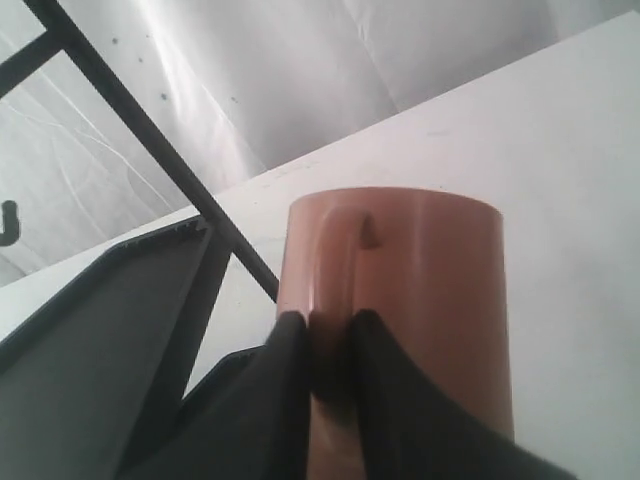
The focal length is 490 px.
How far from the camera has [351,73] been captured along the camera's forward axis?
775 mm

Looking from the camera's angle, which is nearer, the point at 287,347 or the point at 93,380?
the point at 287,347

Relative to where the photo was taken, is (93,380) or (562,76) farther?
(562,76)

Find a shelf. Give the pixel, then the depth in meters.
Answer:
[100, 340], 0.311 meters

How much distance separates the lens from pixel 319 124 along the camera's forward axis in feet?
2.736

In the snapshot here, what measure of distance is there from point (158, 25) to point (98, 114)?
17.7 centimetres

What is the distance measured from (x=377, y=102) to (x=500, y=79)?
0.190 metres

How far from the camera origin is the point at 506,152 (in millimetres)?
569

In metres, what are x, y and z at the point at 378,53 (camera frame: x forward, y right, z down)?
(0.752, 0.091, -0.253)

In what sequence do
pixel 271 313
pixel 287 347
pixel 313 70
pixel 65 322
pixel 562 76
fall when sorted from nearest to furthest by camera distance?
1. pixel 287 347
2. pixel 65 322
3. pixel 271 313
4. pixel 562 76
5. pixel 313 70

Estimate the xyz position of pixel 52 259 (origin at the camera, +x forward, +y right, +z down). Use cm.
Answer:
(100.6, -53.8, 8.0)

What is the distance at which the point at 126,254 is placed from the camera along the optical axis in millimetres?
389

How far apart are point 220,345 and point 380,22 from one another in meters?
0.505

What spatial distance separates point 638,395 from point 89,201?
2.878ft

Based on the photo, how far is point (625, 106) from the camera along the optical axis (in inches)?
21.38

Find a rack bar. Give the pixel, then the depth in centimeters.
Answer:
(150, 130), 29.6 centimeters

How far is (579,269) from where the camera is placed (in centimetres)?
41.0

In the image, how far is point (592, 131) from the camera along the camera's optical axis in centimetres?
53.4

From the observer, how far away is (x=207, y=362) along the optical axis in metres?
0.506
